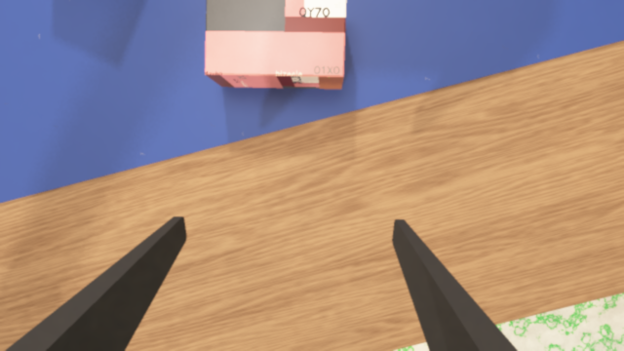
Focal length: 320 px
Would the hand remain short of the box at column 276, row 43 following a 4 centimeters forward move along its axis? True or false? true
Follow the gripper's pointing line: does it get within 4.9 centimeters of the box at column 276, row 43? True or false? false
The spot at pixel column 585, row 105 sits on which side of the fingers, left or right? right
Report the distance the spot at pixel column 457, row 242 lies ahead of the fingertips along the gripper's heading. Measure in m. 0.06
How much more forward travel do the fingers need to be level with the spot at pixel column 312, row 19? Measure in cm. 8
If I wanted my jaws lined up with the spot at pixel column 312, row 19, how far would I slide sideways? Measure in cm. 1 to the right
